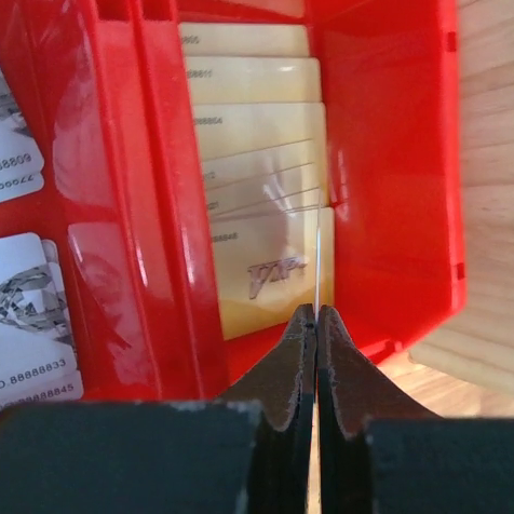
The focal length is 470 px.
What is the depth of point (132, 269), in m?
0.113
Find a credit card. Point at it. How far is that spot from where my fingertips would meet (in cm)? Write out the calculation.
Where the fingertips would meet: at (316, 314), depth ≈ 14.9 cm
Credit card: at (227, 79), depth ≈ 19.3 cm
Ahead = object depth - fingertip depth = 19.3 - 14.9 = 4.4 cm
Right of the fingertips ≈ -3.7 cm
Down from the fingertips ≈ -9.2 cm
Distance = sqrt(ahead^2 + right^2 + down^2) = sqrt(4.4^2 + (-3.7)^2 + (-9.2)^2) = 10.8 cm
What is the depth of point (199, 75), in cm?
18.5
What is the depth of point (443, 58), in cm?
17.2
